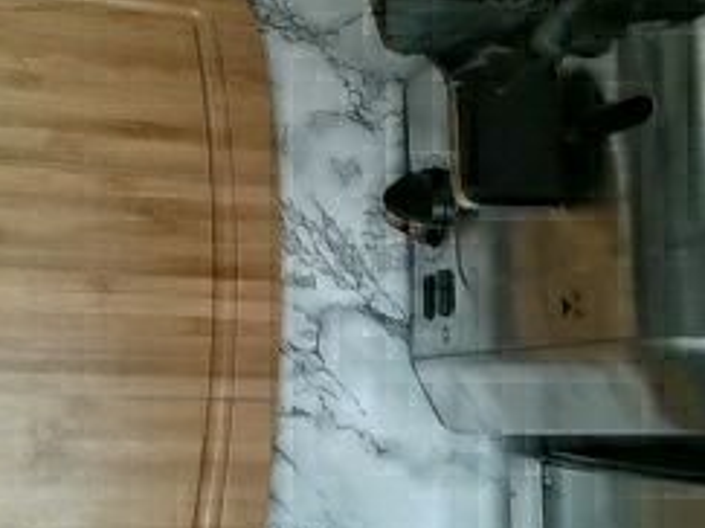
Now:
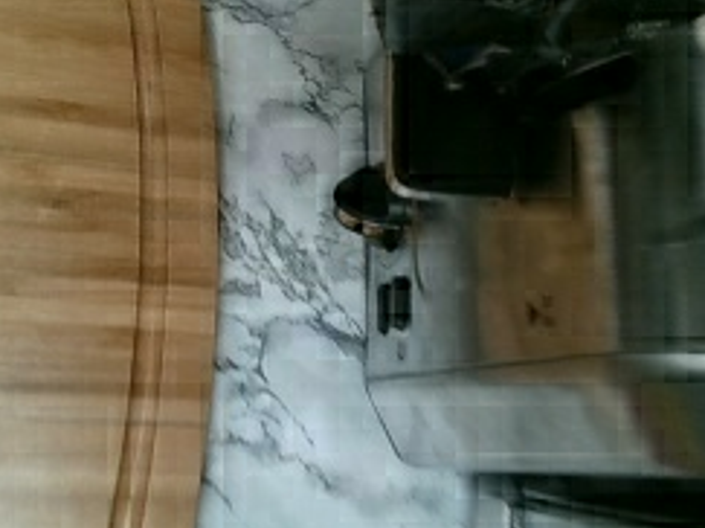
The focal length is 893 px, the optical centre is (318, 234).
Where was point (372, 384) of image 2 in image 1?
[419, 362]
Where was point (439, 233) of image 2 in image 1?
[480, 234]
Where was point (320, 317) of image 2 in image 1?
[368, 304]
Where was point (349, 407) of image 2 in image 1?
[396, 382]
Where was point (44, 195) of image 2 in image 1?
[130, 204]
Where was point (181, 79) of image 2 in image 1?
[242, 97]
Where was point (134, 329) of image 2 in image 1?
[211, 319]
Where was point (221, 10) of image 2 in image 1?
[273, 31]
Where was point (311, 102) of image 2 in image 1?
[355, 112]
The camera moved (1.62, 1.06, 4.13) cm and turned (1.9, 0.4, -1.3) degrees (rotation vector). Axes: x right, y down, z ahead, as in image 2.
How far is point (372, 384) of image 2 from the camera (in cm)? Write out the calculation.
Same point in image 1: (419, 362)
Lens distortion: small
With the camera's turn undone = (419, 362) rotated by (-1.9, -0.4, 1.3) degrees = (410, 394)
Parallax in x = 410 - 372 = 38 px
Pixels from centre = 410 - 318 = 92 px
Depth = (focal length * move right - pixels from centre * move ahead) / parallax = (893 * 1.62 - 92 * 4.13) / 38 = (1446.66 - 379.96) / 38 = 1066.7 / 38 = 28.1 cm
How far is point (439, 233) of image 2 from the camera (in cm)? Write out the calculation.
Same point in image 1: (480, 234)
Lens distortion: small
With the camera's turn undone = (480, 234) rotated by (-1.9, -0.4, 1.3) degrees = (473, 267)
Parallax in x = 473 - 439 = 34 px
Pixels from centre = 473 - 318 = 155 px
Depth = (focal length * move right - pixels from centre * move ahead) / parallax = (893 * 1.62 - 155 * 4.13) / 34 = (1446.66 - 640.15) / 34 = 806.51 / 34 = 23.7 cm
